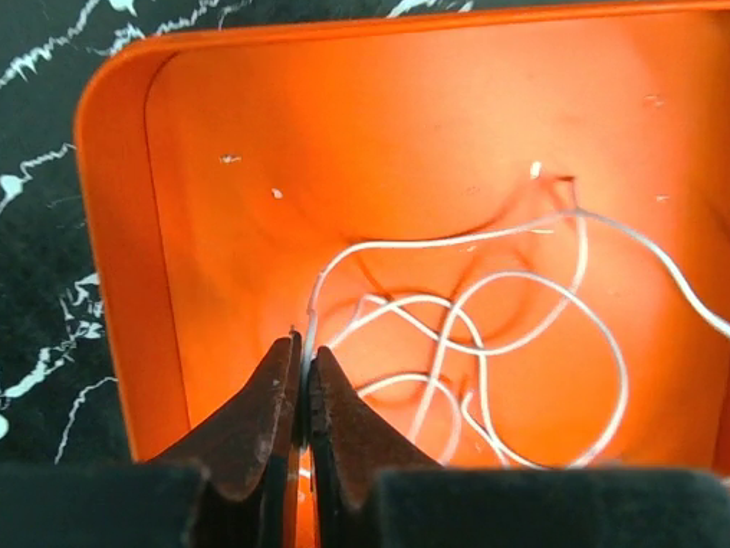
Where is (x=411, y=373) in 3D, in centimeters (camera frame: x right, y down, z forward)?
(1.5, 3.3, 21.1)

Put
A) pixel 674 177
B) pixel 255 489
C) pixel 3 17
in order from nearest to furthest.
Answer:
pixel 255 489 < pixel 3 17 < pixel 674 177

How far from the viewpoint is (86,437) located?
21.8 cm

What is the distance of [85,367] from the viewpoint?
8.24 inches

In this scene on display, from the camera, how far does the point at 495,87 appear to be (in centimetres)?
18.3

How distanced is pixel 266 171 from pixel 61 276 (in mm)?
78

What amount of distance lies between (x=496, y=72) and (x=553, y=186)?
0.126 ft

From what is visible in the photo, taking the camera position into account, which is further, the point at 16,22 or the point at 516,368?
the point at 516,368

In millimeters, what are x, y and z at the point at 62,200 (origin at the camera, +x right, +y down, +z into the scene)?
(-97, -23, 190)

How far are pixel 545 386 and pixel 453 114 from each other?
0.316 feet

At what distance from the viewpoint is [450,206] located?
0.637ft

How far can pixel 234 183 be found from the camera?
0.189 meters

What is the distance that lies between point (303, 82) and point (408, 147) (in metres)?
0.036

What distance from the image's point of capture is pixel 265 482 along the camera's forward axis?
0.070 m

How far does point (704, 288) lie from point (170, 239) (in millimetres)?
171

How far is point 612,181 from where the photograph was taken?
194 millimetres

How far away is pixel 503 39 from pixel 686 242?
0.085 m

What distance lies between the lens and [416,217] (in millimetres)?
195

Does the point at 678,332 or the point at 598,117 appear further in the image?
the point at 678,332

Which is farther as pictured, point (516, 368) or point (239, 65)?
point (516, 368)

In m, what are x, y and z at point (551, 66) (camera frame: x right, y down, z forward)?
(0.053, -0.059, 0.183)

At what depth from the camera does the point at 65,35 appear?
17.5cm

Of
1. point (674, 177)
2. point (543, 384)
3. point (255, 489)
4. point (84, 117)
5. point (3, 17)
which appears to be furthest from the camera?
point (543, 384)
